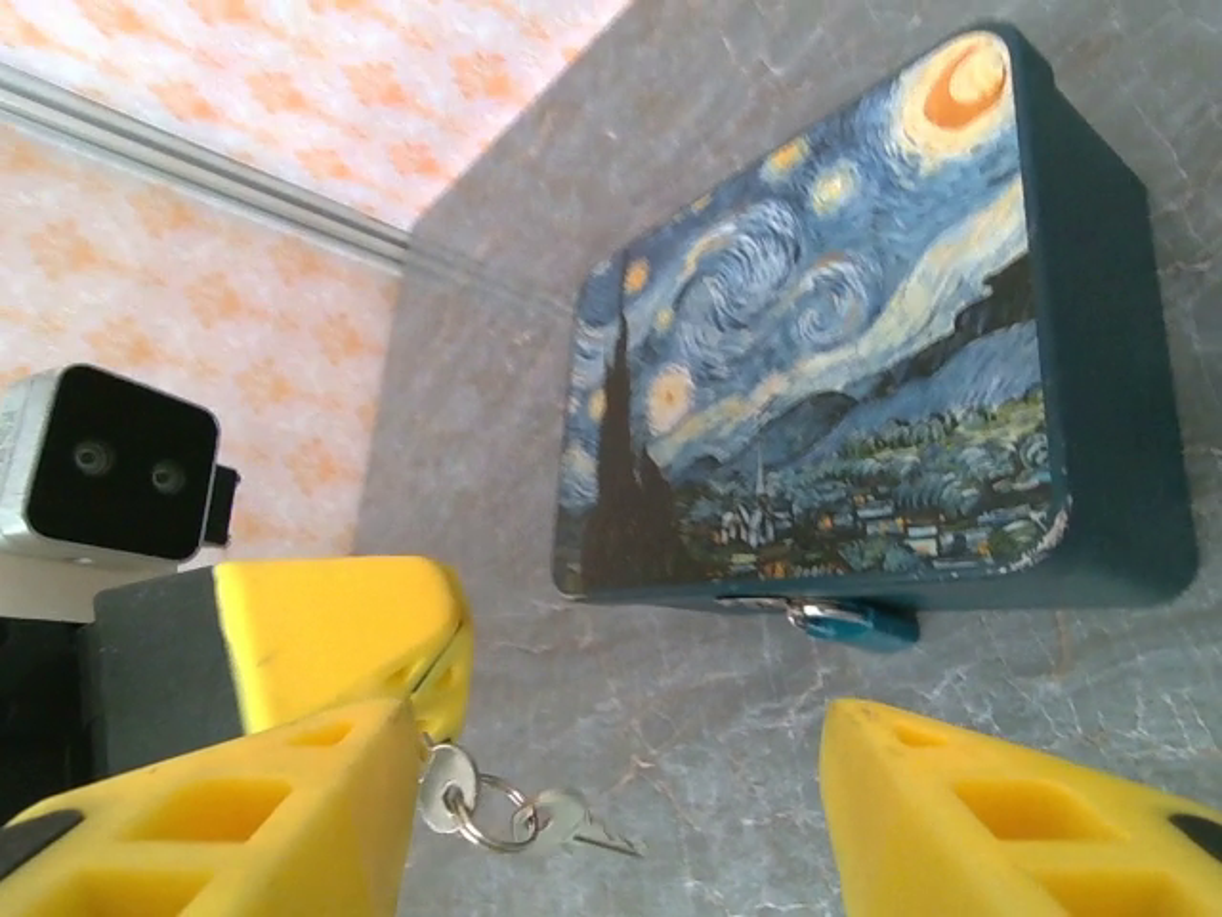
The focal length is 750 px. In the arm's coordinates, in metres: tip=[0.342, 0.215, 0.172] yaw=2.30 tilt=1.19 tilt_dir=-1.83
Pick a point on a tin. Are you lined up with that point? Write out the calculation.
Tin: pixel (841, 344)
Going straight down, the gripper lands at: (1145, 761)
Gap right in the picture ≈ -0.012 m
Gap up in the picture ≈ 0.094 m
Picture right, in the arm's axes = (cos(yaw), sin(yaw)) = (cos(2.30), sin(2.30)) = (-0.666, 0.746)
Picture up, in the arm's axes = (-sin(yaw), cos(yaw)) = (-0.746, -0.666)
Move = gap right × picture right + gap up × picture up = -0.012 × (-0.666, 0.746) + 0.094 × (-0.746, -0.666) = (-0.062, -0.072) m
New position = tip + move = (0.342, 0.215) + (-0.062, -0.072) = (0.280, 0.143) m
Length of the move = √((-0.062)² + (-0.072)²) = 0.095 m
Lined up (within 0.02 m)? 0.095 ≥ 0.02, so no
